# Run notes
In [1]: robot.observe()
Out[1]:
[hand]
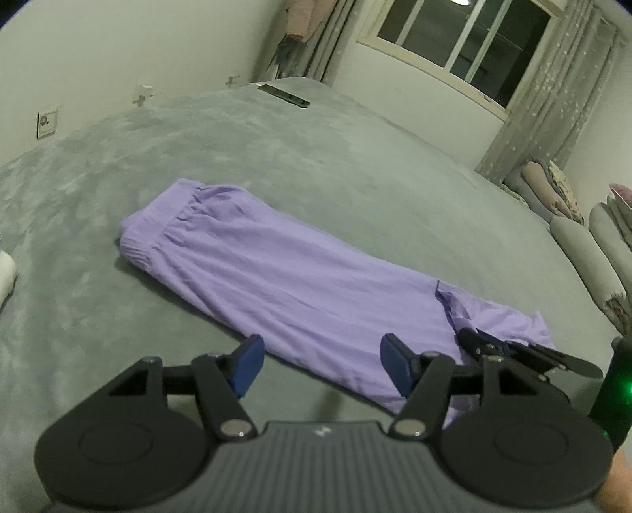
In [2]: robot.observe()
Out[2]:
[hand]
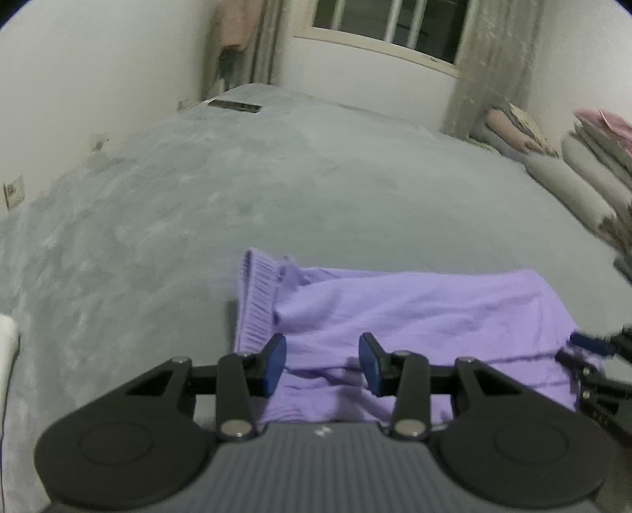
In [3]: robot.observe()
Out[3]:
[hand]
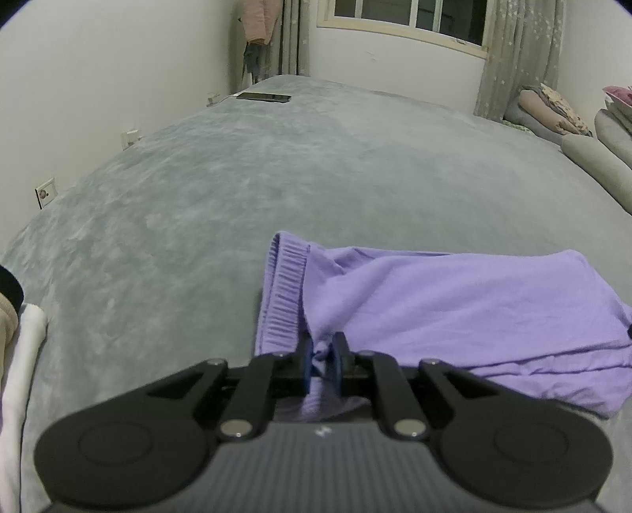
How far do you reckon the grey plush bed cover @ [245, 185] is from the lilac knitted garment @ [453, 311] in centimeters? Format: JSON {"result_cm": 25.5}
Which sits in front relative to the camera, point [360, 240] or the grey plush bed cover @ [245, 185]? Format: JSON {"result": "point [360, 240]"}
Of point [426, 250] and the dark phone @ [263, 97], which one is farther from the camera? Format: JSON {"result": "dark phone @ [263, 97]"}
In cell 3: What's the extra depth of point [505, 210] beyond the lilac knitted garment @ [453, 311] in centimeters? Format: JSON {"result_cm": 16.6}
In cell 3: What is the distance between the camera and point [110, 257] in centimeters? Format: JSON {"result_cm": 20.4}
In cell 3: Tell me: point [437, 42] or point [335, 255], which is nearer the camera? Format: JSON {"result": "point [335, 255]"}
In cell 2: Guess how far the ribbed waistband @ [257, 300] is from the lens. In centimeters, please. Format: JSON {"result_cm": 17.2}
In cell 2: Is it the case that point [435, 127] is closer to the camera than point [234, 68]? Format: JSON {"result": false}
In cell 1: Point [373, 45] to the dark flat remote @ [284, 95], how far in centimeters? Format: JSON {"result_cm": 176.8}
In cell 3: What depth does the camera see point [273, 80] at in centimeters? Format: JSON {"result_cm": 107.9}
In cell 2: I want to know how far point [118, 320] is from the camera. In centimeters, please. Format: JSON {"result_cm": 16.7}
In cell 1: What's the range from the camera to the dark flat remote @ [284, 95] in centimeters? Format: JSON {"result_cm": 78.7}
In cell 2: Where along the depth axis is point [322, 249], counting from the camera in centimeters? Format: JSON {"result_cm": 28.3}
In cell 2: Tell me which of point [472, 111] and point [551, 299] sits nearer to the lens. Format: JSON {"result": "point [551, 299]"}
